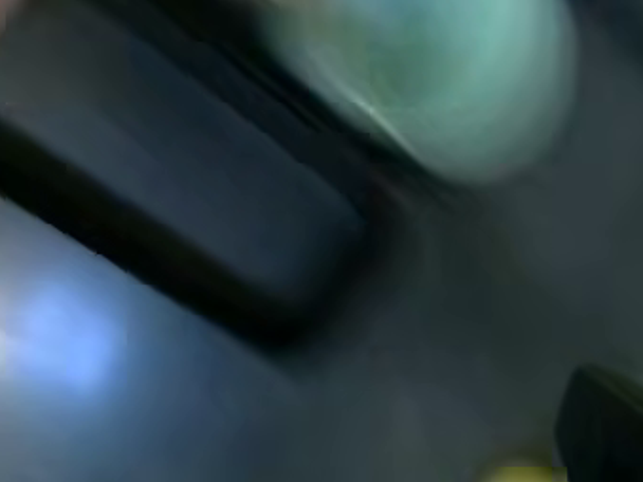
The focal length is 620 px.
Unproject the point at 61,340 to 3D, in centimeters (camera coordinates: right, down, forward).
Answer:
(-11.2, 4.3, 25.6)

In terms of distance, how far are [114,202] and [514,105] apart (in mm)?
207

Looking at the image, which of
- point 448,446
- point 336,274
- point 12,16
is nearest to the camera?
point 12,16

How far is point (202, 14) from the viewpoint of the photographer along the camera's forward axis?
24.8 cm

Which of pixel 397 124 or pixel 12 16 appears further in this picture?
pixel 397 124

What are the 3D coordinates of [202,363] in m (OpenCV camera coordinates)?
(-0.056, 0.057, 0.287)

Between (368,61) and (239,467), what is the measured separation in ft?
0.678

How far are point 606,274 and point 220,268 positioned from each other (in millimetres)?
233

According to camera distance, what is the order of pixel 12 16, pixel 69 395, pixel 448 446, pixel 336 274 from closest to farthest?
1. pixel 12 16
2. pixel 69 395
3. pixel 336 274
4. pixel 448 446

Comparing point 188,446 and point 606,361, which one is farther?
point 606,361

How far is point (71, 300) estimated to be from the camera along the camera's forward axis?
0.254 metres

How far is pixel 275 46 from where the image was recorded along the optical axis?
26.5 cm

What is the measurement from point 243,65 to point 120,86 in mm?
54

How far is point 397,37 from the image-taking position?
0.949 ft

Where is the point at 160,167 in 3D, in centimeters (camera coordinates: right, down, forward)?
(-6.9, -3.1, 25.6)

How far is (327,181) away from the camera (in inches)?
11.47

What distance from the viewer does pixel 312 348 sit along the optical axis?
0.311 m

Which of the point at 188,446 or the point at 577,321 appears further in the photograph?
the point at 577,321

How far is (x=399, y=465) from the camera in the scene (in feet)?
1.162

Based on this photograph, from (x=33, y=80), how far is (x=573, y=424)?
0.215m

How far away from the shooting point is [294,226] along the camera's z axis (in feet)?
0.950

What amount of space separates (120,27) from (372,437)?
9.56 inches

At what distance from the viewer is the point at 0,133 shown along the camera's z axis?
0.225 meters
